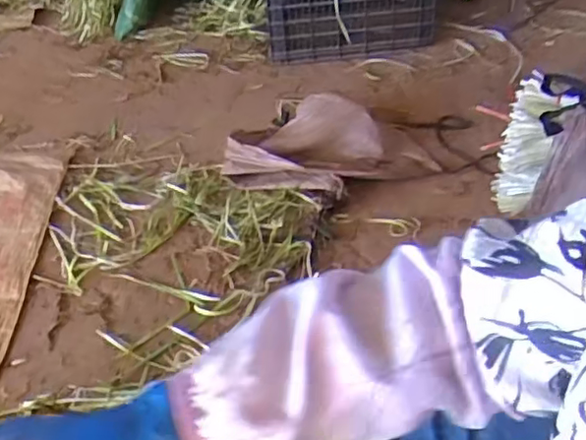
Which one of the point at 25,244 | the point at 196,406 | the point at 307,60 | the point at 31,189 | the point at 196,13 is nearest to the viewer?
the point at 196,406

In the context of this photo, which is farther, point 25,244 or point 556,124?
point 25,244

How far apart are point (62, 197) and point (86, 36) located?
2.572ft

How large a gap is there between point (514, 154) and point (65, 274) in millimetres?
870

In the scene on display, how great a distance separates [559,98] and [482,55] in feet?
1.902

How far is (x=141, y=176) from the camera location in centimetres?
142.0

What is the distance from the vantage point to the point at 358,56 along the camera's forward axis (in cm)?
181.5

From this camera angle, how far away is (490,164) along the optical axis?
132.9 centimetres

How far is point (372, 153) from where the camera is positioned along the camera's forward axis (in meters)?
1.365

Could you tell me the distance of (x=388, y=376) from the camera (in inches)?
13.05

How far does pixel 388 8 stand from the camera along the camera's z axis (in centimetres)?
172.8

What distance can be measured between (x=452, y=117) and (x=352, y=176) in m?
0.361

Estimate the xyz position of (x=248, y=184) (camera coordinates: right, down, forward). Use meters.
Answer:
(-0.098, -0.077, 1.348)

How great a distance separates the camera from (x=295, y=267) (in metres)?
1.156

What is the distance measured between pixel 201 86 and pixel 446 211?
32.48 inches

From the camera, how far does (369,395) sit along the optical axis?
1.094 feet

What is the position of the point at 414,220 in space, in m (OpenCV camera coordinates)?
(0.239, 0.000, 1.212)

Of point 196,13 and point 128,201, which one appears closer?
point 128,201

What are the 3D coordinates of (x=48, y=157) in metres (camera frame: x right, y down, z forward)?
(-0.589, -0.152, 1.487)

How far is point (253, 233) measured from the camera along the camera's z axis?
1.233 m

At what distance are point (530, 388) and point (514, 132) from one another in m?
0.862

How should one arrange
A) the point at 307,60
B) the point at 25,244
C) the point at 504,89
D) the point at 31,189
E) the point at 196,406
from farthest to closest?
the point at 307,60 → the point at 504,89 → the point at 31,189 → the point at 25,244 → the point at 196,406

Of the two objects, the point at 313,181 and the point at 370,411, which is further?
the point at 313,181
